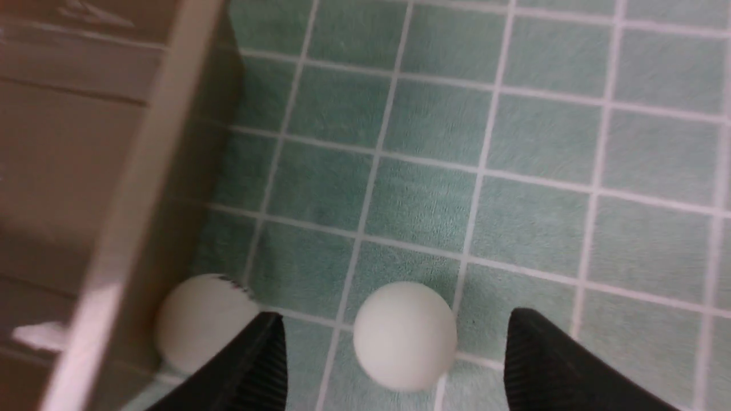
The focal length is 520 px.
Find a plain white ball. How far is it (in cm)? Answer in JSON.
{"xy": [404, 327], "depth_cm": 18.1}
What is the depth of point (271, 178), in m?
0.241
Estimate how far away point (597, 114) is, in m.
0.225
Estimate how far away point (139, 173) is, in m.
0.151
